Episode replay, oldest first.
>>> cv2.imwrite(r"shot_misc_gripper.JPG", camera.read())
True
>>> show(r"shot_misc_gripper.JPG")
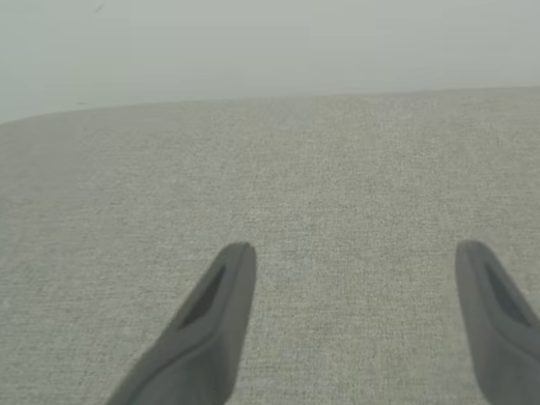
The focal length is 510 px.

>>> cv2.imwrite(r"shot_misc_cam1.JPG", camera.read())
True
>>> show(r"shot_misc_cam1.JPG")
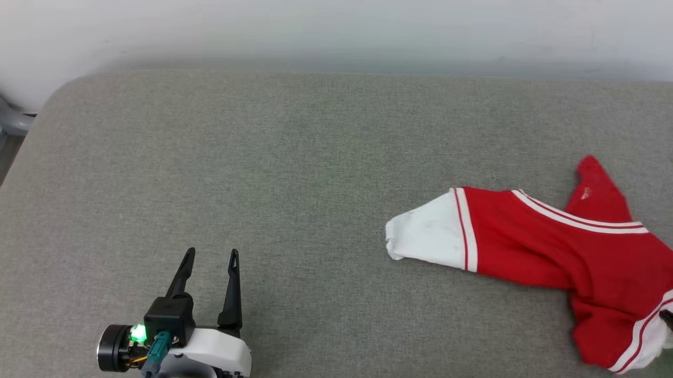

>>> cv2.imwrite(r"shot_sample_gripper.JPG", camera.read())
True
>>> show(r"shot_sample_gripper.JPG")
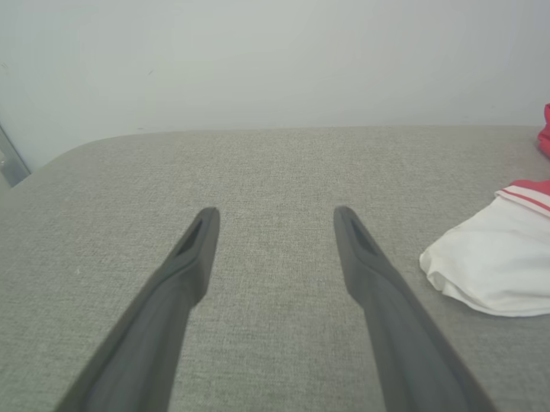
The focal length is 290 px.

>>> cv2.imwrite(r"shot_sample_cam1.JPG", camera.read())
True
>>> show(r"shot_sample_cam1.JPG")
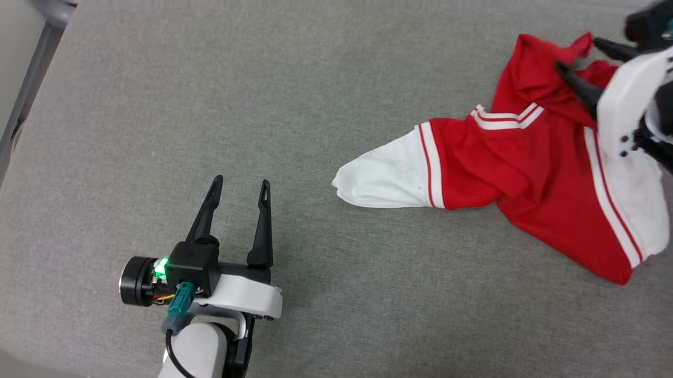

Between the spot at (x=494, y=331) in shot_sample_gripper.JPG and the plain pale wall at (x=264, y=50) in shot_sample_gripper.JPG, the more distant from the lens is the plain pale wall at (x=264, y=50) in shot_sample_gripper.JPG.
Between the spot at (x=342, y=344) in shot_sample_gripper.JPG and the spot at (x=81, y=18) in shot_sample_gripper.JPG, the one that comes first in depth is the spot at (x=342, y=344) in shot_sample_gripper.JPG.
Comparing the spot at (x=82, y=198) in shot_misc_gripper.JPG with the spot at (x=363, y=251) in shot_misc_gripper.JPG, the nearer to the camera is the spot at (x=363, y=251) in shot_misc_gripper.JPG.
